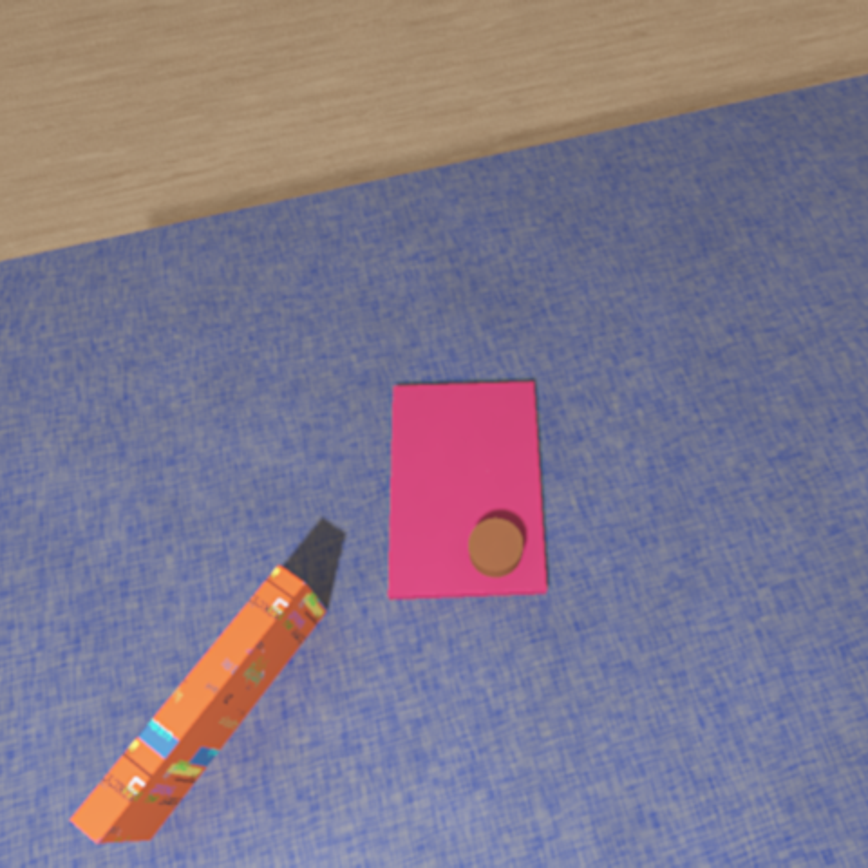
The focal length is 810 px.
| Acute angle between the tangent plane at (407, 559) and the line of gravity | 90° |
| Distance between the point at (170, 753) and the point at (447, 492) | 0.200m |
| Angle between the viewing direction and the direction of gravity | 26° |
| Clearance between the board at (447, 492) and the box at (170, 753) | 0.036m |
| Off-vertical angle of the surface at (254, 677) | 0° |
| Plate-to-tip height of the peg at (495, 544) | 0.014m |
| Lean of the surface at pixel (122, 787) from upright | 90° |
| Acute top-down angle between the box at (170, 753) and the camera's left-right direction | 54° |
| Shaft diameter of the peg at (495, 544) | 0.031m |
